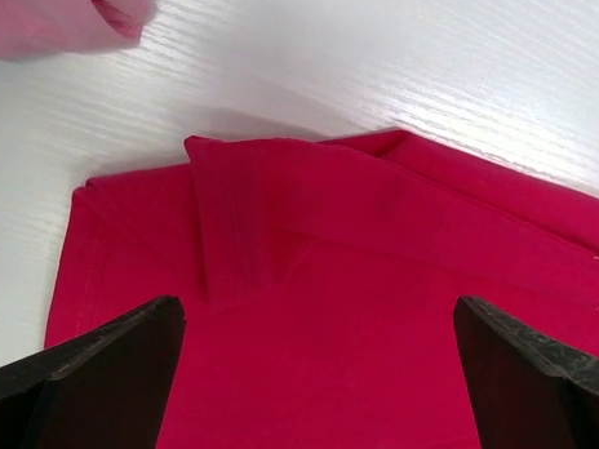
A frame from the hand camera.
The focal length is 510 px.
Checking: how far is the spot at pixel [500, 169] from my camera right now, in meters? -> 0.244
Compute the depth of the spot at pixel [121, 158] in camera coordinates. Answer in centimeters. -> 22.9
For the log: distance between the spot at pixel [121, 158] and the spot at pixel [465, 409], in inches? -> 9.2
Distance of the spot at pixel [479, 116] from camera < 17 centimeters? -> no
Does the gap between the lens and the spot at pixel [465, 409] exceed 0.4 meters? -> no
